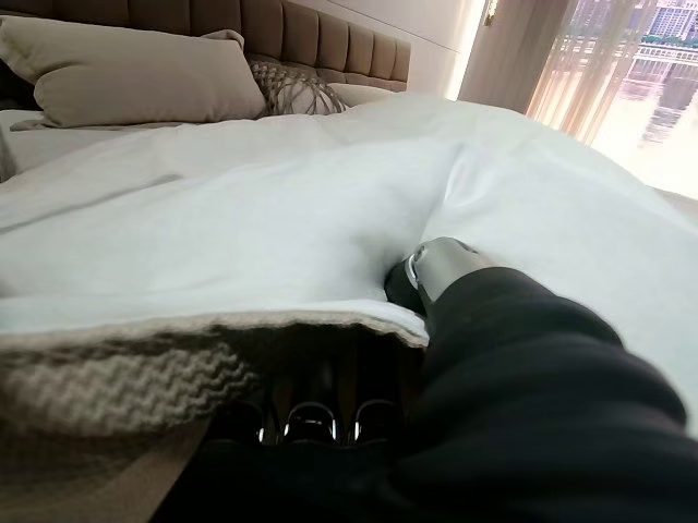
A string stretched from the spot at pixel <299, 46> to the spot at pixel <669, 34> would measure 2.39 m.
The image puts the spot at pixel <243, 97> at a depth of 1.03 m.
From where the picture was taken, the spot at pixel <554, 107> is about 2.65 m away.
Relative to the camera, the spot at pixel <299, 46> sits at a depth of 1.42 m.
